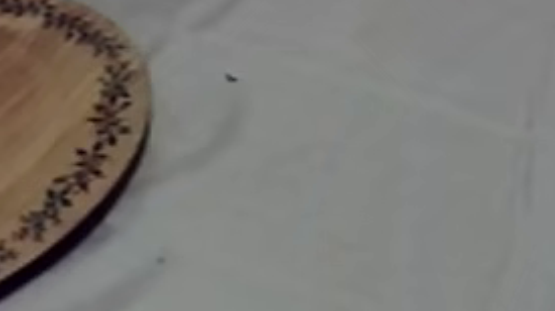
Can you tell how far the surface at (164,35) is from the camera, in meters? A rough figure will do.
Approximately 0.47m.
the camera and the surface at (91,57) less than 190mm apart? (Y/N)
N.
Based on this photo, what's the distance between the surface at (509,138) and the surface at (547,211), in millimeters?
Approximately 59mm.
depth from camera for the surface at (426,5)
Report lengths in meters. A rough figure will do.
Approximately 0.54m.
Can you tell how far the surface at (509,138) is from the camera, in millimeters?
Approximately 429mm.
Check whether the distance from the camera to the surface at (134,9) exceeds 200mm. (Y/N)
Y.
